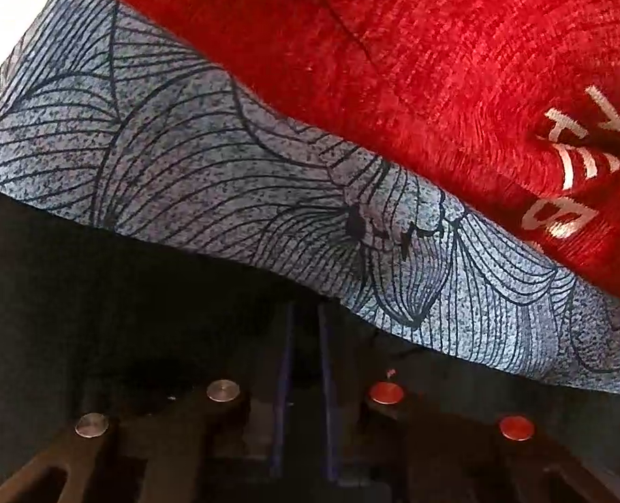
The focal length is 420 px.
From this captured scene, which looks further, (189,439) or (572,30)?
(572,30)

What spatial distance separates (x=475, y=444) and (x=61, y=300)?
90mm

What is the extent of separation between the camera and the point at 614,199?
0.149 m

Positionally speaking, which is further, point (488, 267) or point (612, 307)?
point (612, 307)

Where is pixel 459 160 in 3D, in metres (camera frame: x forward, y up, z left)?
(0.148, 0.033, -0.056)

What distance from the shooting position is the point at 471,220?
0.127m

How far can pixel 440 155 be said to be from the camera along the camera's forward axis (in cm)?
14.6

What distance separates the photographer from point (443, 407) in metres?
0.127

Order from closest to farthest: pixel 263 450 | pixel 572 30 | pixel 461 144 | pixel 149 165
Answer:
pixel 263 450 < pixel 149 165 < pixel 572 30 < pixel 461 144

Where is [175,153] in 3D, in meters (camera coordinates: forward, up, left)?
(0.090, 0.022, 0.030)

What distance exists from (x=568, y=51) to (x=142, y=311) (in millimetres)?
159

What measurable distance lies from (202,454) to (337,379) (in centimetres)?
3.3

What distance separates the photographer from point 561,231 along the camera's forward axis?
0.487ft

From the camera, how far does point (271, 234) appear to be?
0.101m

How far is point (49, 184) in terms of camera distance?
0.080 metres

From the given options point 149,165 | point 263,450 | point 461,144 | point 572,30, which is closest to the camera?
point 263,450

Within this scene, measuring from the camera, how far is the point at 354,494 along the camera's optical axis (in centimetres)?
11.5

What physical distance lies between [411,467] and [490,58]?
5.23 inches

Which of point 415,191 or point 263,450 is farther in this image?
point 415,191

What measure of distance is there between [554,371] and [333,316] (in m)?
0.105

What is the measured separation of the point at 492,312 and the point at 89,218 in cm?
12.2

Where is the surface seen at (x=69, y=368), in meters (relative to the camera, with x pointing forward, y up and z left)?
(0.084, -0.029, 0.055)

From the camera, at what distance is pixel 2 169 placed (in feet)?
0.246
